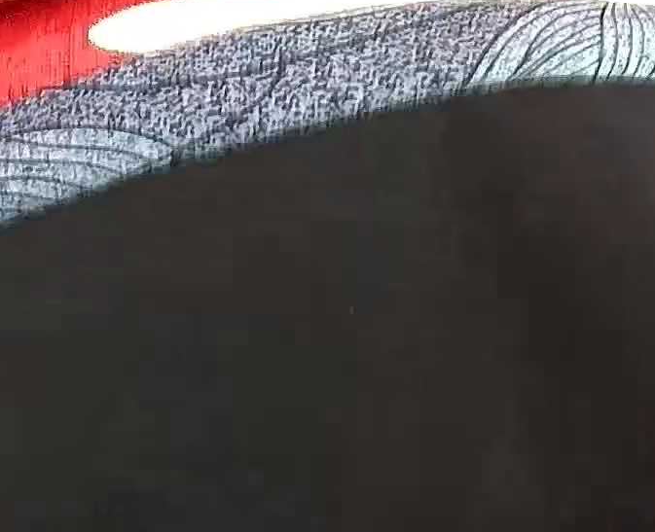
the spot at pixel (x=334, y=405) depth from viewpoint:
0.13 m.
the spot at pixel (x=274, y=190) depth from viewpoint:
0.16 m.
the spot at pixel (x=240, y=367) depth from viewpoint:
0.14 m.
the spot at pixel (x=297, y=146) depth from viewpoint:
0.16 m.
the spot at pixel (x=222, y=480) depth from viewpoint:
0.13 m.
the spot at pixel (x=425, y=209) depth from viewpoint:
0.15 m.
